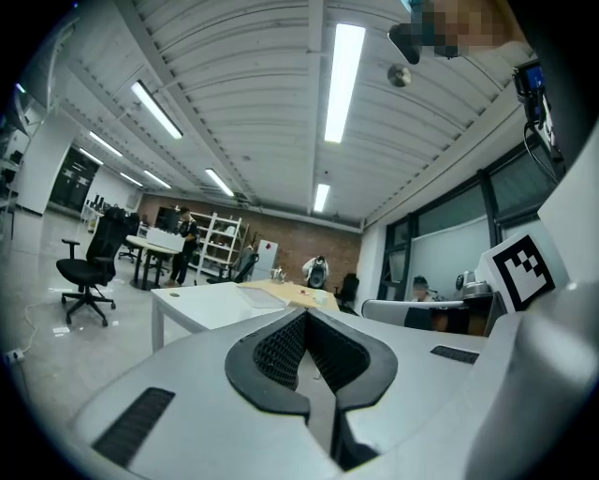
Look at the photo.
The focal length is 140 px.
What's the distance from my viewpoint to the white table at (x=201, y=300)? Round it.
0.6 m

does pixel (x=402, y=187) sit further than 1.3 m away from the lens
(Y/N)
Y

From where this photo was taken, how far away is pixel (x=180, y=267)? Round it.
2.1 m

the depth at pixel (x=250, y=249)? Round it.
3.8 m

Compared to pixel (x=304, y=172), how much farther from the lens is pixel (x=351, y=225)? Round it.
1.9 m

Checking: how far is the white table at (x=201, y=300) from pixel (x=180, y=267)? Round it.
2.3 m

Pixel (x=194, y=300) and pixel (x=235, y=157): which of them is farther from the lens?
Pixel (x=235, y=157)

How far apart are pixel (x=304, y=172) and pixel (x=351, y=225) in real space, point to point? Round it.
2.6 m

